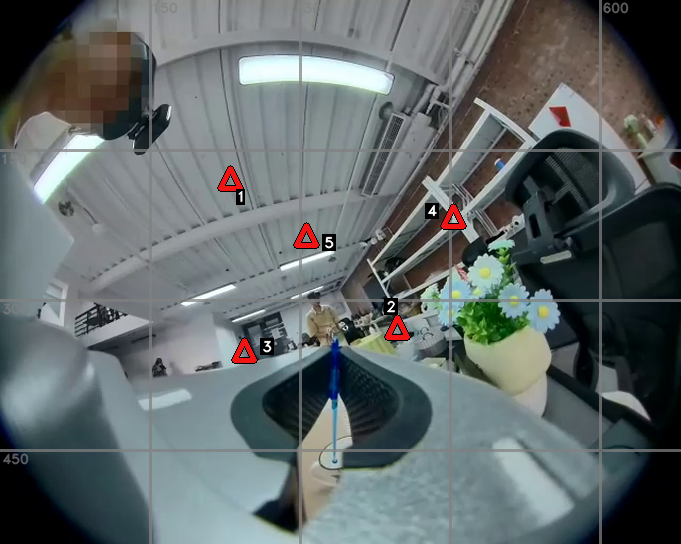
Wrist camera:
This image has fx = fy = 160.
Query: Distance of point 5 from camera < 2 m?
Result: nope
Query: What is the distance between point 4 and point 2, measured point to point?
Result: 2.86 m
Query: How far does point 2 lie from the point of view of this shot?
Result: 3.51 m
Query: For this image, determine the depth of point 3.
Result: 4.66 m
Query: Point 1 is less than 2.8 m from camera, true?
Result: yep
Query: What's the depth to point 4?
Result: 1.41 m
